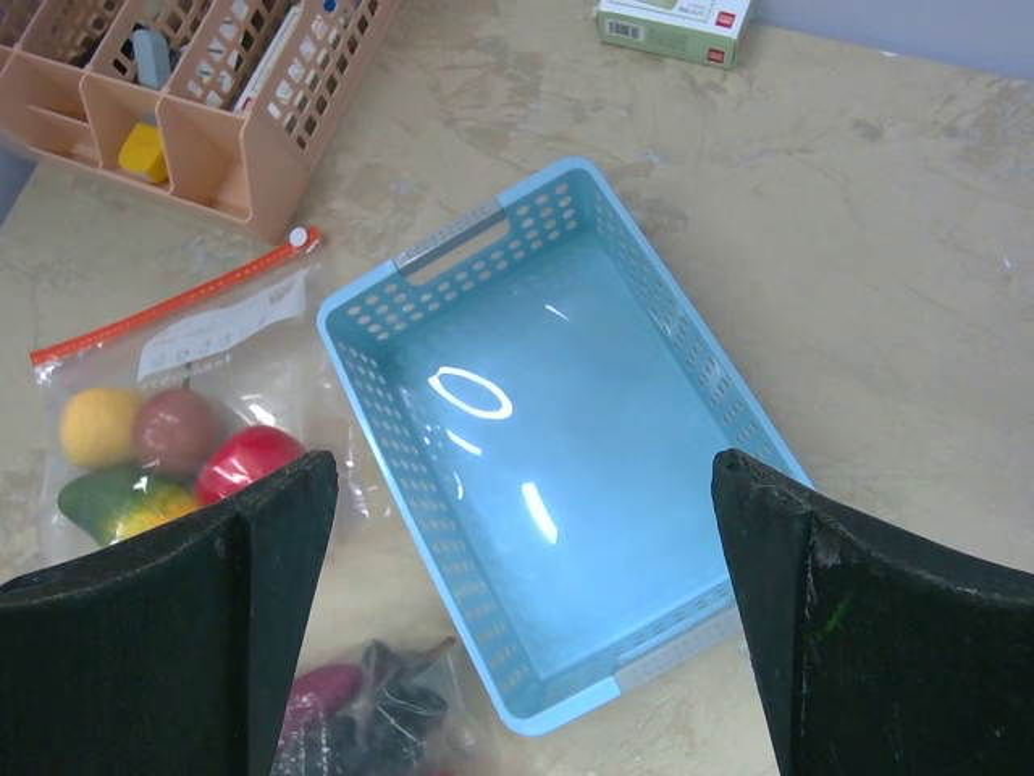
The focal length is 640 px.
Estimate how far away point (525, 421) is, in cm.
46.2
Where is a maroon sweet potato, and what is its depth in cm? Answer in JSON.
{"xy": [322, 694], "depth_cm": 42.8}
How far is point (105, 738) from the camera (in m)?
0.071
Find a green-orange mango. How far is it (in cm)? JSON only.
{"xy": [113, 501], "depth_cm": 44.7}
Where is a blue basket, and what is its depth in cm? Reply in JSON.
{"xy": [364, 403], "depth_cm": 41.3}
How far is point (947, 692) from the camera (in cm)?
6.7
